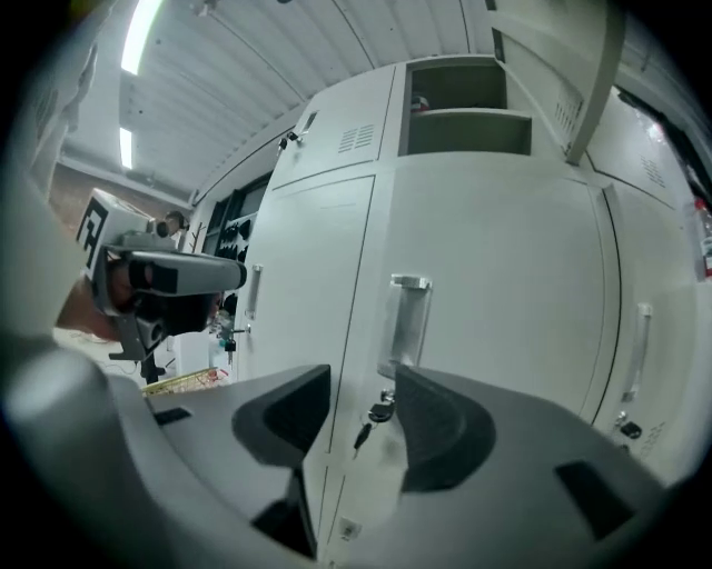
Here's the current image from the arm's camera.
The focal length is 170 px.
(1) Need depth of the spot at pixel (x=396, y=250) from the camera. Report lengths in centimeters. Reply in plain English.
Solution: The spot at pixel (x=396, y=250) sits about 18.5 cm away.
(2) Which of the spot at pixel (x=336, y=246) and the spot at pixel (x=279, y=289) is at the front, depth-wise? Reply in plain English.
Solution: It looks like the spot at pixel (x=336, y=246) is nearer.
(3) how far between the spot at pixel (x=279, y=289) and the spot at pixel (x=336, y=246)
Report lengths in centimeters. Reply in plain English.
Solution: Estimated: 12.5 cm.
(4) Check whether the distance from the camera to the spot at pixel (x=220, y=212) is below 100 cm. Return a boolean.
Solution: false
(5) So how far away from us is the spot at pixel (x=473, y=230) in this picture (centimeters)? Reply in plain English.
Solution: Close to 15.1 cm.
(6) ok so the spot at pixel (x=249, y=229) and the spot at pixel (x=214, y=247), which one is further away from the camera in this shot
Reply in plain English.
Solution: The spot at pixel (x=214, y=247) is further away.
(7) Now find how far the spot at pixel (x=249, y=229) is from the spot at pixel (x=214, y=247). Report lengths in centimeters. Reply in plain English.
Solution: Approximately 112.7 cm.
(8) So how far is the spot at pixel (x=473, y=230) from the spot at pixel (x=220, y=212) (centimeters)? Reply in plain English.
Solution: My estimate is 411.4 cm.
